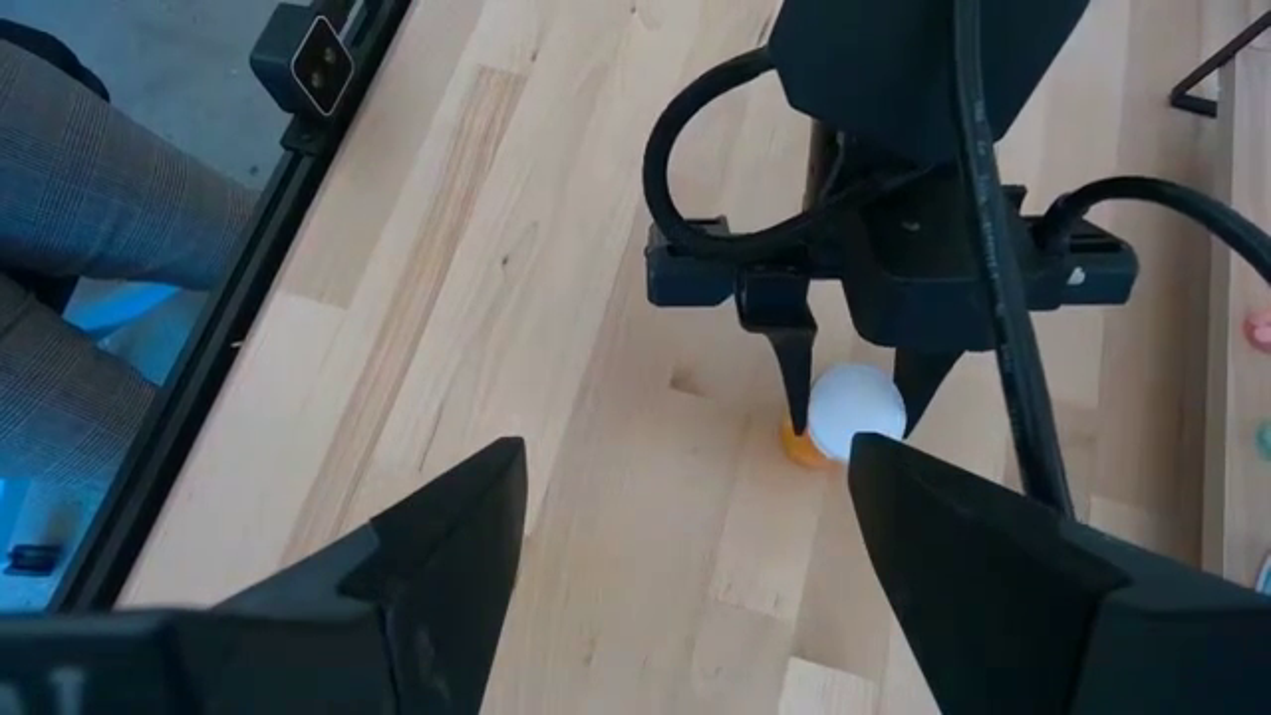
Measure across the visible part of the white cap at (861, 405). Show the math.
Physical size ≈ 4.3 cm
Opposite edges: (809, 428), (896, 390)
Apparent size = √((896 − 809)² + (428 − 390)²) = 95 px
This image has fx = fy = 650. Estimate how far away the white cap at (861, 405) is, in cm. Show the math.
Distance = focal length × physical size / apparent size = 650 × 4.3 / 95 = 29.4 cm
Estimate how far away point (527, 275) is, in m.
0.38
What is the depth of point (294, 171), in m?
0.40
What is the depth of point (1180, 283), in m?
0.38
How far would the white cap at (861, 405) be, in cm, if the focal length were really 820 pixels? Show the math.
Distance = focal length × physical size / apparent size = 820 × 4.3 / 95 = 37.1 cm
